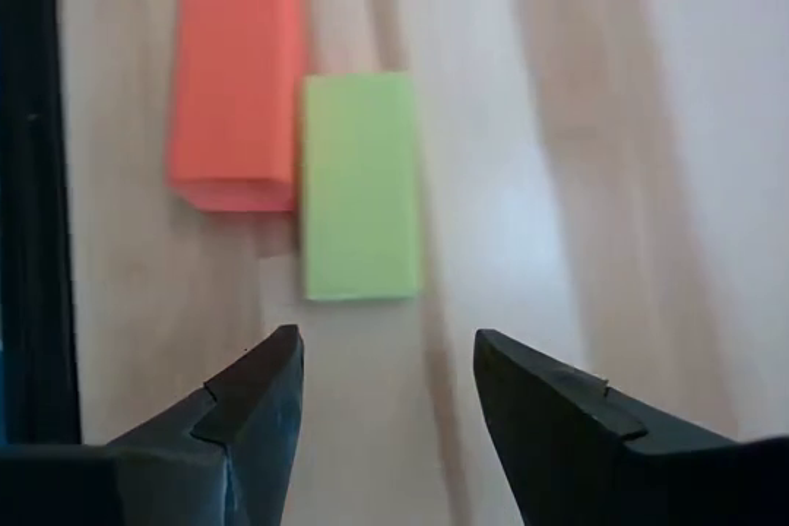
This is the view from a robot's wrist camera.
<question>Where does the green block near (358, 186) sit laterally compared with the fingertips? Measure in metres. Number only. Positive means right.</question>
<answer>-0.007</answer>
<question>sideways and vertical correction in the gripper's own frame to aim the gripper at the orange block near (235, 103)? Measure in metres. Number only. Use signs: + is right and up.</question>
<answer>[-0.037, 0.052]</answer>
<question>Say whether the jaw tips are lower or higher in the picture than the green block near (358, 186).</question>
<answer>lower</answer>
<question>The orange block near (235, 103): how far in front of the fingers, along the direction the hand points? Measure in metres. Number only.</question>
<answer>0.022</answer>
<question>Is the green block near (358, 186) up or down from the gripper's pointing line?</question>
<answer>up</answer>
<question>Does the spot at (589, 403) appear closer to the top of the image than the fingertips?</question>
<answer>no</answer>
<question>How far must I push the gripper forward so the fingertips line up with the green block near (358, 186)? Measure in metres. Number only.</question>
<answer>0.028</answer>
